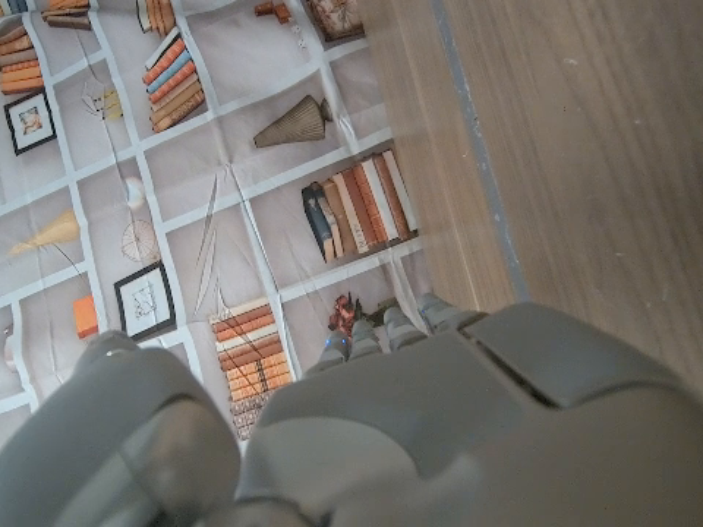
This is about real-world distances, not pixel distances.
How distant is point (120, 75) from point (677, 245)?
2.517 ft

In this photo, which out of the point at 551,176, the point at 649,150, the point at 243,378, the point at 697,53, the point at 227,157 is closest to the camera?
the point at 697,53

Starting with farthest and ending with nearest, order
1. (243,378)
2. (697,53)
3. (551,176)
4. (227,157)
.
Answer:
1. (227,157)
2. (243,378)
3. (551,176)
4. (697,53)

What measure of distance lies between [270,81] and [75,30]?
41.5 cm

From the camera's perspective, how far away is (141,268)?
20.36 inches

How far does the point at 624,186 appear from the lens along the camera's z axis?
0.488 feet

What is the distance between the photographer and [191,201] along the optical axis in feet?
1.743

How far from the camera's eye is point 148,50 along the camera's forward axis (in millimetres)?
568

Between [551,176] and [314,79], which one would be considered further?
[314,79]

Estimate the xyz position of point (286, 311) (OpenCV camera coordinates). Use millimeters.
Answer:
(-104, 69, 501)

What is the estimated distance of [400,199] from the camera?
52.6 cm

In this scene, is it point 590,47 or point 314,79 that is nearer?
point 590,47

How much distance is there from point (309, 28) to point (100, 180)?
443 mm

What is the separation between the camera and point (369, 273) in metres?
0.512

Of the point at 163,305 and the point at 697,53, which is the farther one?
the point at 163,305

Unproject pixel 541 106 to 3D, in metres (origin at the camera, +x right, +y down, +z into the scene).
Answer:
(0.097, -0.075, 0.185)

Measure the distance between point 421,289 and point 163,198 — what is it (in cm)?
45.3

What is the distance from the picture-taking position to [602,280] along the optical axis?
173mm

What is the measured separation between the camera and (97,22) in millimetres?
582

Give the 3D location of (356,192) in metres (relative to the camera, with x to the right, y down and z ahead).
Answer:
(0.005, -0.103, 0.526)

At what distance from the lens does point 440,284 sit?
470 mm

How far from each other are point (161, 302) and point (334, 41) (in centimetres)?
49.1

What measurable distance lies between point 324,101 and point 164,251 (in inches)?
13.90
